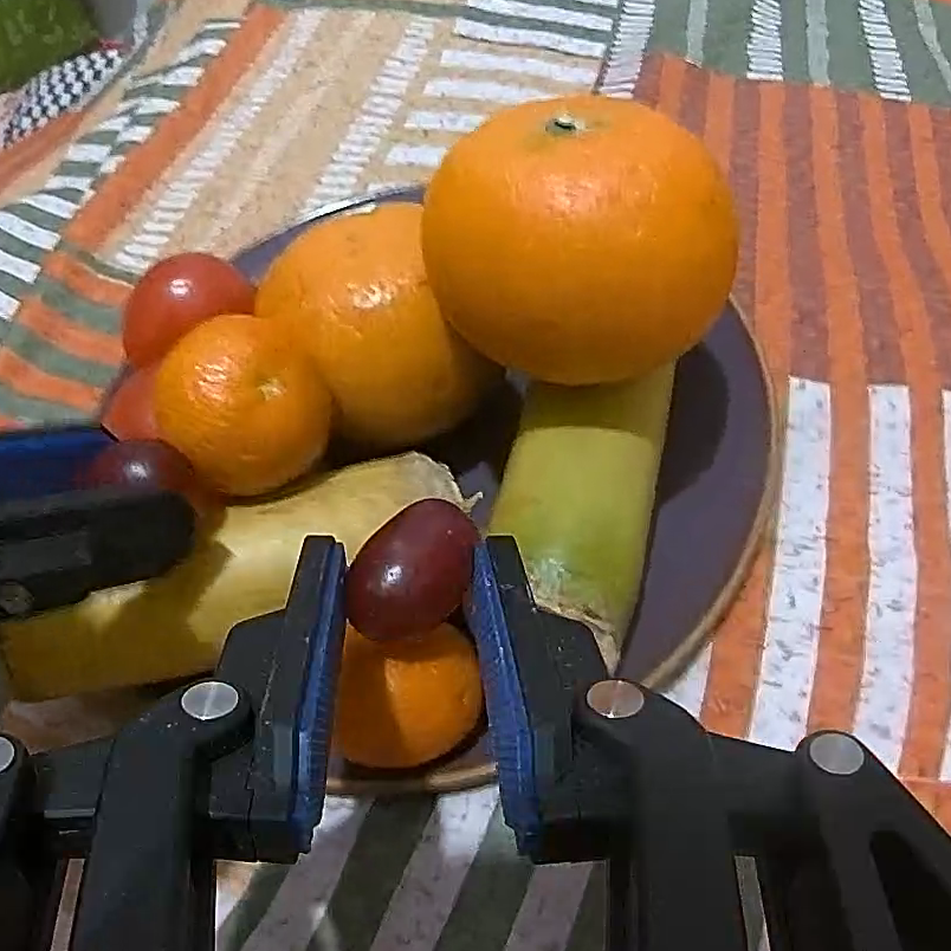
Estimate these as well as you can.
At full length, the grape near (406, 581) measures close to 1 inch.
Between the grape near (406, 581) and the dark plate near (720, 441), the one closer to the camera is the grape.
